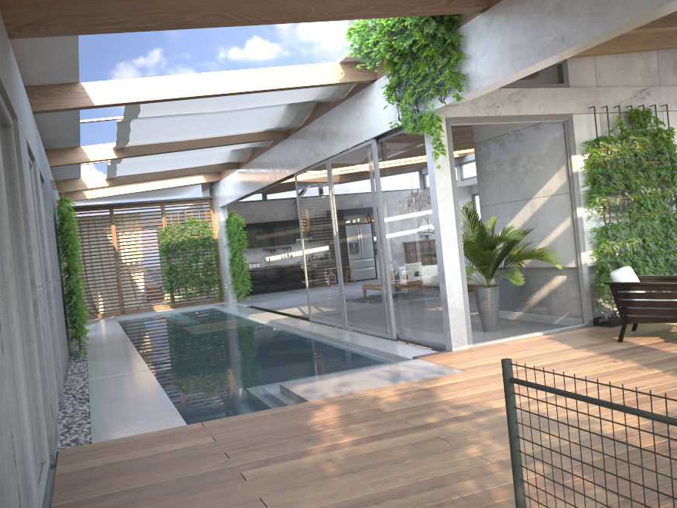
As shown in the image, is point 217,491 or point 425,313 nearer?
point 217,491

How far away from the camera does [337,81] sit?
866cm

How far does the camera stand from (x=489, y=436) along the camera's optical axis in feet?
14.4

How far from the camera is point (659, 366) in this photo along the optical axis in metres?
5.82

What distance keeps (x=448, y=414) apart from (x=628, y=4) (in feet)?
10.6

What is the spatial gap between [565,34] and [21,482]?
4890 mm

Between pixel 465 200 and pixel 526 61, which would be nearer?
pixel 526 61

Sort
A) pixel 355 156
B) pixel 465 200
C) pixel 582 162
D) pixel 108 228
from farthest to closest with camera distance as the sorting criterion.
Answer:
pixel 108 228 > pixel 355 156 > pixel 582 162 > pixel 465 200

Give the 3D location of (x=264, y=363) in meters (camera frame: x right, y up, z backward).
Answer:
(-0.95, -1.41, -8.82)

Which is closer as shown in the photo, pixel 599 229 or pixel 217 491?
pixel 217 491

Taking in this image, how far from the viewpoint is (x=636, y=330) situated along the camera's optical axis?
7.72m

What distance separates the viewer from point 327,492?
12.3ft

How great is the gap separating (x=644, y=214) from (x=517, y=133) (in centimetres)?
202

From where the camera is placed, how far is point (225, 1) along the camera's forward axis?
18.1 ft

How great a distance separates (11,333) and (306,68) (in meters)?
5.69

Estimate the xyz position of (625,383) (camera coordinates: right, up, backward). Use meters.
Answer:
(2.29, -1.04, -5.38)

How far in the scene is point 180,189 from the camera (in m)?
20.0

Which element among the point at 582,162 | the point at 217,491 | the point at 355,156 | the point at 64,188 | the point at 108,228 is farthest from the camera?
the point at 108,228

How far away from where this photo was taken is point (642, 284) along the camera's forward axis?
6.95 m

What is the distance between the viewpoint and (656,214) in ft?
29.0

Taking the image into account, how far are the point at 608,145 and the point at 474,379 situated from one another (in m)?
3.94

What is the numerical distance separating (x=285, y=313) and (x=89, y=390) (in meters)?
6.88

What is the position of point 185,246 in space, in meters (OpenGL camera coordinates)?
(-4.42, 0.22, -19.86)
